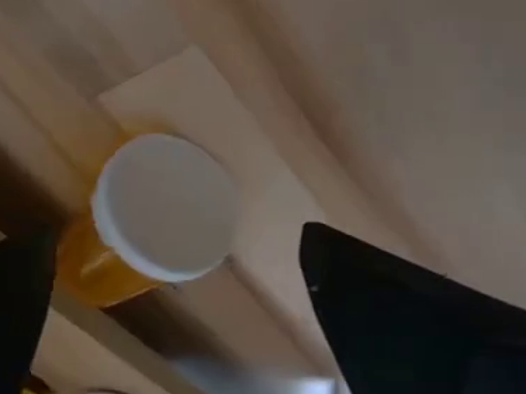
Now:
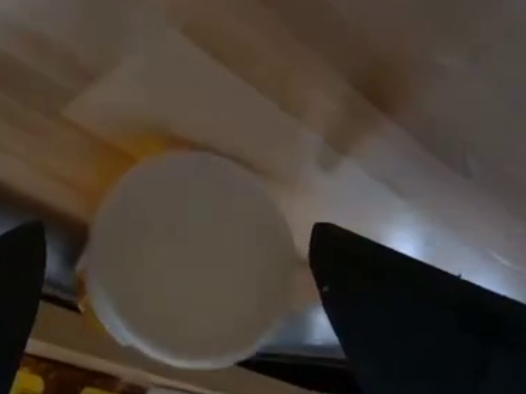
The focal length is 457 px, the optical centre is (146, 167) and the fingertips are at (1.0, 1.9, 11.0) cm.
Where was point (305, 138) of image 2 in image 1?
[265, 147]
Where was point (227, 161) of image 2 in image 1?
[198, 149]
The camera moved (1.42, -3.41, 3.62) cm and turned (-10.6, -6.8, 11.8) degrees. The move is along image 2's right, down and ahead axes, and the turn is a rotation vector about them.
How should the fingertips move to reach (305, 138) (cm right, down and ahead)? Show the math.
In image 1: (265, 147)
Lens distortion: small
Corrected for the turn = (265, 147) rotated by (10.6, 6.8, -11.8) degrees = (313, 27)
Shift in y = 27 - 138 = -111 px
Pixels from centre = 27 - 167 = -140 px
Depth = (focal length × move down - pixels from centre × move ahead) / shift = (457 × (-3.41) - (-140) × 3.62) / (-111) = (-1558.37 - (-506.8)) / (-111) = -1051.57 / (-111) = 9.5 cm
Right of the camera = (x - centre x) × depth / focal length = (305 - 146) × 9.5 / 457 = 3.3 cm
Down from the camera = (y - centre y) × depth / focal length = (138 - 167) × 9.5 / 457 = -0.6 cm
Offset = (right, down, depth) - fingertips = (3.3, -0.6, 9.5) - (1.0, 1.9, 11.0) = (2.3, -2.5, -1.5) cm
Between the fingers? no
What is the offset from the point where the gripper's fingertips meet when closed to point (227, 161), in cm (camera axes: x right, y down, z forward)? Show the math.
In image 1: (198, 149)
Lens distortion: small
Corrected for the turn = (198, 149) rotated by (10.6, 6.8, -11.8) degrees = (242, 45)
Shift in y = 45 - 161 = -116 px
Pixels from centre = 45 - 167 = -122 px
Depth = (focal length × move down - pixels from centre × move ahead) / shift = (457 × (-3.41) - (-122) × 3.62) / (-116) = (-1558.37 - (-441.64)) / (-116) = -1116.73 / (-116) = 9.6 cm
Right of the camera = (x - centre x) × depth / focal length = (227 - 146) × 9.6 / 457 = 1.7 cm
Down from the camera = (y - centre y) × depth / focal length = (161 - 167) × 9.6 / 457 = -0.1 cm
Offset = (right, down, depth) - fingertips = (1.7, -0.1, 9.6) - (1.0, 1.9, 11.0) = (0.7, -2.0, -1.4) cm
Between the fingers? no
